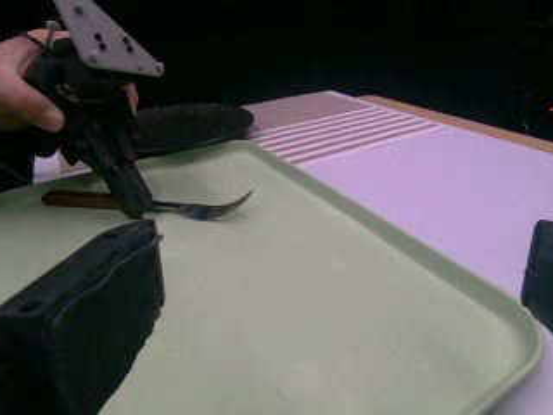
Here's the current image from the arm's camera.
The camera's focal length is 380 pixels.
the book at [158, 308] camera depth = no book in this image
farther object (pixel [457, 132] | pixel [101, 180]) = pixel [457, 132]
pixel of the fork = [206, 208]
